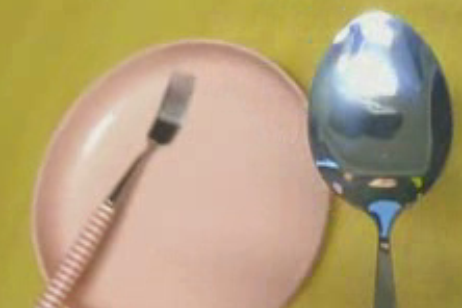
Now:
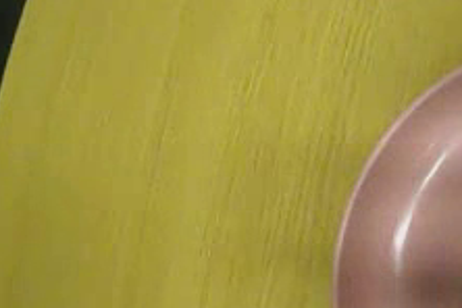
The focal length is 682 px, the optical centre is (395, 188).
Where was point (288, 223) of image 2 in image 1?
[24, 162]
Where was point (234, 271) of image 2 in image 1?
out of view
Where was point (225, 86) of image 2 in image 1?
[11, 74]
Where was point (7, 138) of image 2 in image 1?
out of view
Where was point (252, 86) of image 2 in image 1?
[26, 75]
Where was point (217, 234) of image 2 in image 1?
out of view
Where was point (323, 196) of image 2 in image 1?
[47, 146]
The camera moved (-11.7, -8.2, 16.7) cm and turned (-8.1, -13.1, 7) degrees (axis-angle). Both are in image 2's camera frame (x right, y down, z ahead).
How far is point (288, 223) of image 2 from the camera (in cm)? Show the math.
In image 1: (24, 162)
Lens distortion: too large to triangulate
Depth ≈ 33.2 cm
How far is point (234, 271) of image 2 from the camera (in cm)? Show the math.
In image 1: out of view, so can't triangulate
Depth ≈ 34.4 cm
